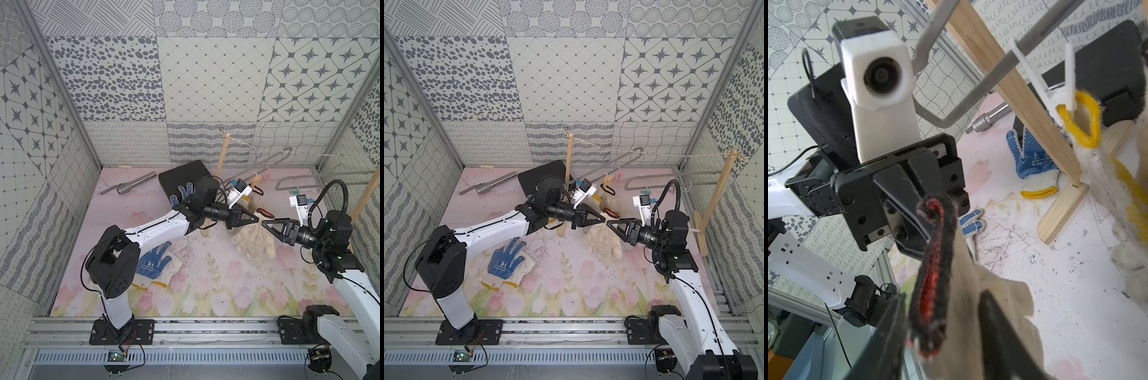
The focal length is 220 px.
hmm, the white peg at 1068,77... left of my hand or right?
Right
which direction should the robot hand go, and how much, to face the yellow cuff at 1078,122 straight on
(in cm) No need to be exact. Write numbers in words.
Right eleven centimetres / up five centimetres
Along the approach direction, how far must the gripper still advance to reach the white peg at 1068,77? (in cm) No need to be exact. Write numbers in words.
Twelve centimetres
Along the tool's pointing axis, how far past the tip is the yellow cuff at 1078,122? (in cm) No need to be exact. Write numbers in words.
Eleven centimetres
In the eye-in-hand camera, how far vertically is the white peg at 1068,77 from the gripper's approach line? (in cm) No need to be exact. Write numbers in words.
Up eight centimetres
